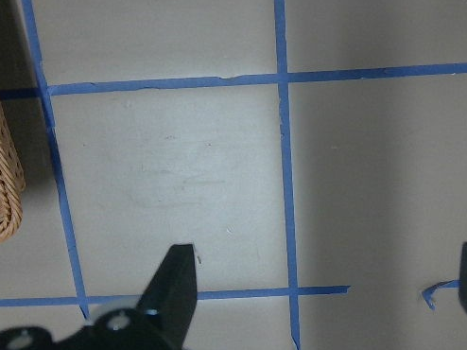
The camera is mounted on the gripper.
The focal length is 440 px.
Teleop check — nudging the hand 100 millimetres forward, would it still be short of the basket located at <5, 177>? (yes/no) yes
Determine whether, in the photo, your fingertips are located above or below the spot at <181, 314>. above
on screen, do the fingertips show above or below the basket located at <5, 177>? below
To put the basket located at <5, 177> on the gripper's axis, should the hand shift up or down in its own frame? down
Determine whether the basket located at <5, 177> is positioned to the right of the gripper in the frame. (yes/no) no
